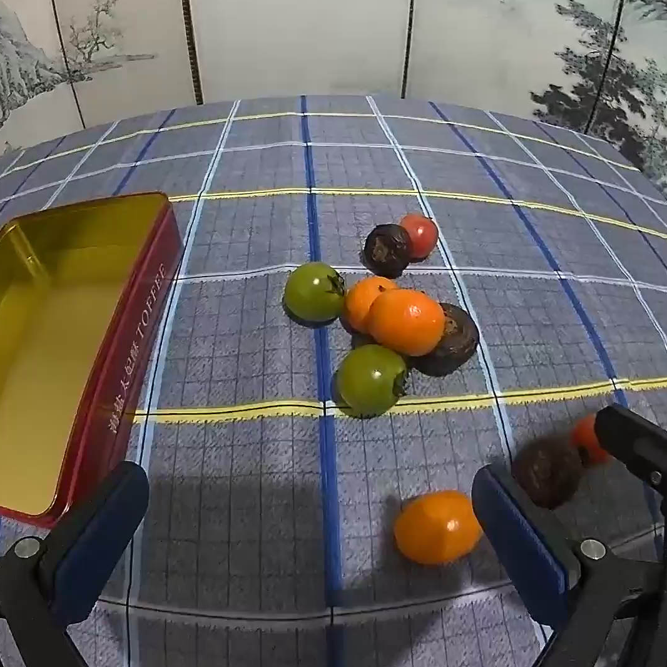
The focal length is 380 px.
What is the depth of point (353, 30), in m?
0.632
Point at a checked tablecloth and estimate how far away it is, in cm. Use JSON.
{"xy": [245, 493], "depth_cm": 18.1}
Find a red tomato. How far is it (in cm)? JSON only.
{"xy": [420, 234], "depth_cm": 26.0}
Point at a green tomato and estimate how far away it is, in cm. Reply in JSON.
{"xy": [314, 293], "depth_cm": 22.1}
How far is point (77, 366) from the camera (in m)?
0.225
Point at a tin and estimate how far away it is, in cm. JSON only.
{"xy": [14, 361], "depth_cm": 22.7}
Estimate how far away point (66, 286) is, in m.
0.268
